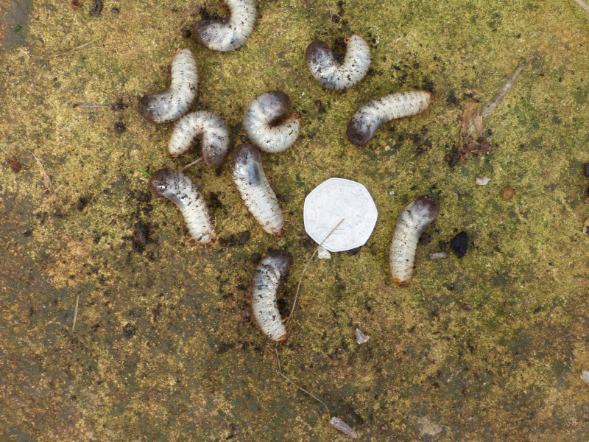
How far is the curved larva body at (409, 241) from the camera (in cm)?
51.1
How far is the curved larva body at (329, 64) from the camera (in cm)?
51.8
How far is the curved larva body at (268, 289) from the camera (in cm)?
50.7
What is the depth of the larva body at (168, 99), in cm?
51.5
